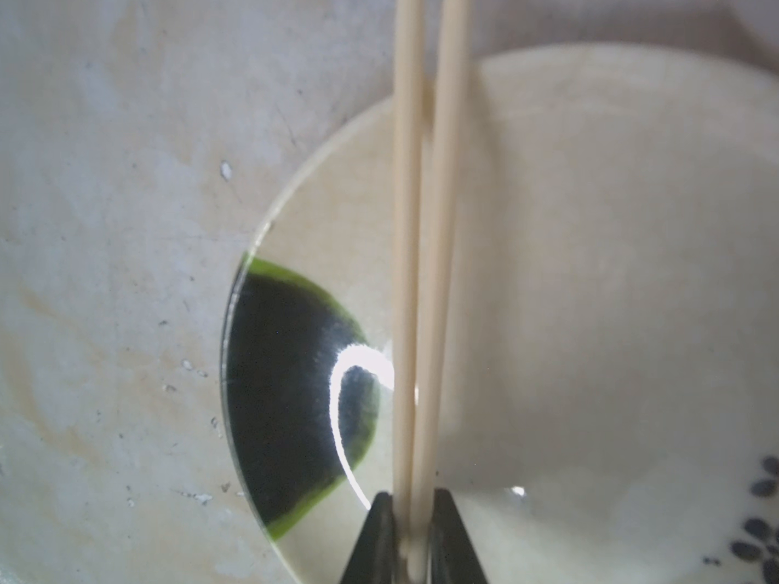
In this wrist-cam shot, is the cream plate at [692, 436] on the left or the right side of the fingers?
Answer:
Looks like right.
